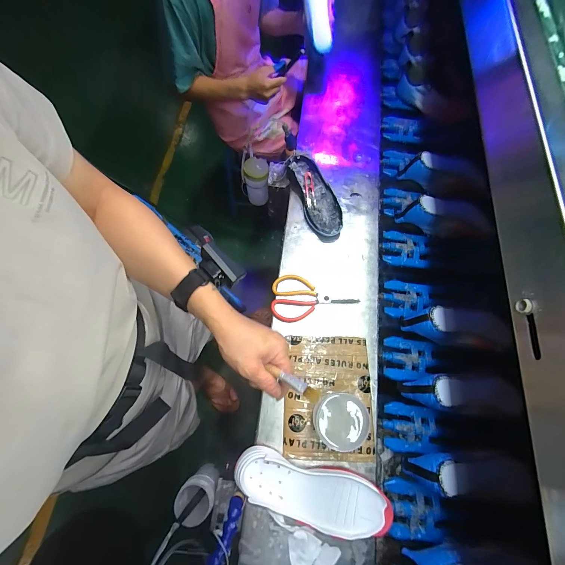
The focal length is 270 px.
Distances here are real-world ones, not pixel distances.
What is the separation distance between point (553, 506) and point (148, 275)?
0.796 meters

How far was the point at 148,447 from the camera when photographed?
21.80 inches

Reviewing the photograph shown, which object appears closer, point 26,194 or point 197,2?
point 26,194

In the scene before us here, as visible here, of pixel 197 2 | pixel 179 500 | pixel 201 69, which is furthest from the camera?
pixel 201 69

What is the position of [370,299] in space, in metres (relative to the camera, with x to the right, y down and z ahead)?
(0.207, 0.041, 0.630)

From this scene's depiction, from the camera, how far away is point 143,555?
1.064 meters

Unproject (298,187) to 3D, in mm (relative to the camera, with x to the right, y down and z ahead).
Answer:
(43, -257, 728)

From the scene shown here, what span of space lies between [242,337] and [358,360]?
33.0 cm

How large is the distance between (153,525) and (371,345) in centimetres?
128.1

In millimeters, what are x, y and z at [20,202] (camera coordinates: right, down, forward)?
(-199, -61, 204)

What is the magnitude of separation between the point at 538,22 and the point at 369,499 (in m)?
0.775

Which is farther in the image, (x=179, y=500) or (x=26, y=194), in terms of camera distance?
(x=179, y=500)

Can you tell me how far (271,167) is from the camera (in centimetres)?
84.3

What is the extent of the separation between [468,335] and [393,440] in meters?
0.274

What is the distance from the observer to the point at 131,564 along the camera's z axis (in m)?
1.042

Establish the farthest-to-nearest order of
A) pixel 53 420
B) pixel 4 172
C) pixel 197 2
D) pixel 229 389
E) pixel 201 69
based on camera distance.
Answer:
pixel 229 389 > pixel 201 69 > pixel 197 2 > pixel 53 420 > pixel 4 172

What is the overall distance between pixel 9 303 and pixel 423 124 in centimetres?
107.5

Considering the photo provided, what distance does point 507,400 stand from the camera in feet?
1.805

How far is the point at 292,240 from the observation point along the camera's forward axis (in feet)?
2.254

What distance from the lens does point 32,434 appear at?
205 mm

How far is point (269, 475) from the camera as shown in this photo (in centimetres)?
49.9

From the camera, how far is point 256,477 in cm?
49.6

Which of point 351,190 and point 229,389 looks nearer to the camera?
point 351,190
